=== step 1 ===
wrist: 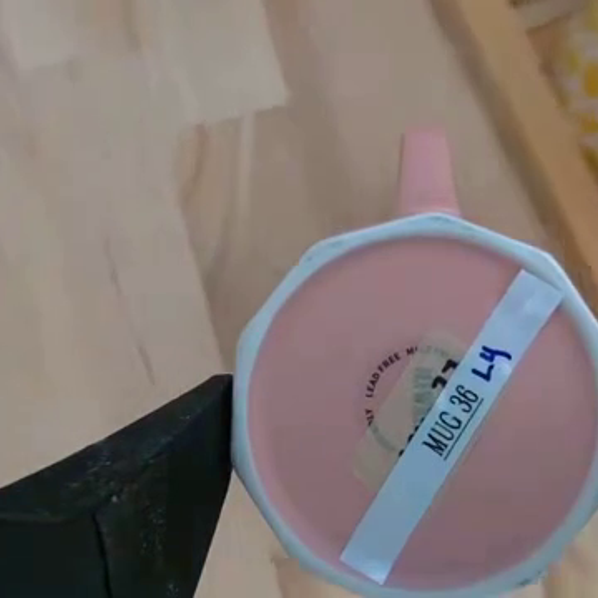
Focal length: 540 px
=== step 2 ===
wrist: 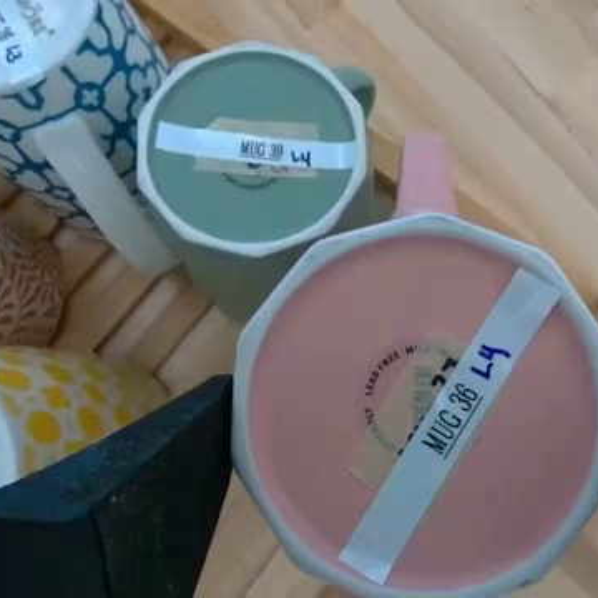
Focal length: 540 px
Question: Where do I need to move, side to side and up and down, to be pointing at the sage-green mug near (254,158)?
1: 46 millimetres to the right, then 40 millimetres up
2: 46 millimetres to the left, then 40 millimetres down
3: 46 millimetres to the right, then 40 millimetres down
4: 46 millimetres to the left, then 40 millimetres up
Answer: 4

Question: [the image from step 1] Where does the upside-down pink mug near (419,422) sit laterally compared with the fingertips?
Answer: 3 millimetres to the left

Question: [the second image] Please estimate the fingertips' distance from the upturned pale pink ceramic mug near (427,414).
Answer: 12 millimetres

